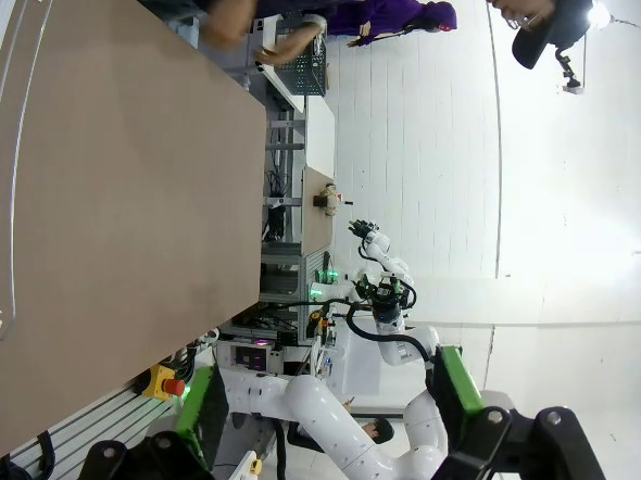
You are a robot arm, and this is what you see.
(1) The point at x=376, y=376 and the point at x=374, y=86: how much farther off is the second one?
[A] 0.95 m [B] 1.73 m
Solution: B
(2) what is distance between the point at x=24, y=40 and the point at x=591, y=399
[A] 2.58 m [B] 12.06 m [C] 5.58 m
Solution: C
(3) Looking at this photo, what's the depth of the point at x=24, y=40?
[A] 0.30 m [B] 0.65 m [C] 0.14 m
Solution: A
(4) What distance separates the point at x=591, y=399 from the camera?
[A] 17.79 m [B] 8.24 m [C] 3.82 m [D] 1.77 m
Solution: C
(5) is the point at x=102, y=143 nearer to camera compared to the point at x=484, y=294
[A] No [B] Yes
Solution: B
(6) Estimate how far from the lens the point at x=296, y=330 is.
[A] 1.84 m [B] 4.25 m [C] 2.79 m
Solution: C
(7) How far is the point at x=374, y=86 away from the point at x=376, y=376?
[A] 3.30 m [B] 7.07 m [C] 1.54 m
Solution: A
